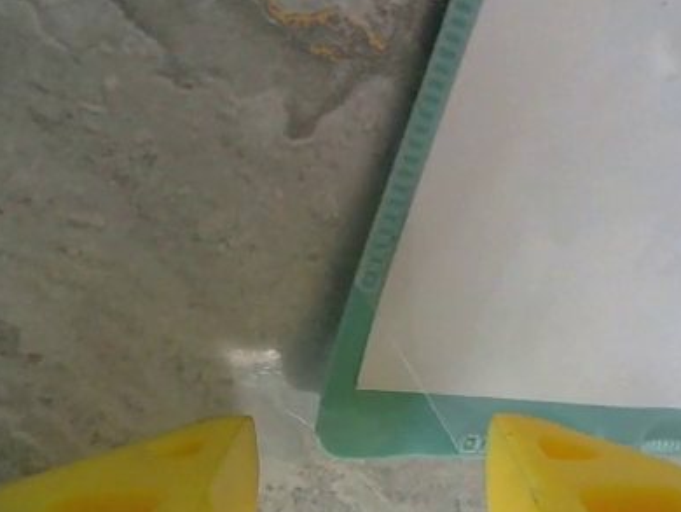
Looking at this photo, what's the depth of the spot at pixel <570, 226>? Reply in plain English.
I'd estimate 10.7 centimetres.
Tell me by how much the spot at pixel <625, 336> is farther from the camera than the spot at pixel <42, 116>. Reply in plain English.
It's 5.0 centimetres farther away.
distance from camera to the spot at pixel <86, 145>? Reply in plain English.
Close to 7.6 centimetres.
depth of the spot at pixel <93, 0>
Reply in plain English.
I'd estimate 7.0 centimetres.
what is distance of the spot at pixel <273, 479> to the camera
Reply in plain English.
Around 10.6 centimetres.
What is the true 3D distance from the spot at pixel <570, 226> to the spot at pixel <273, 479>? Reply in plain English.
About 6.0 centimetres apart.
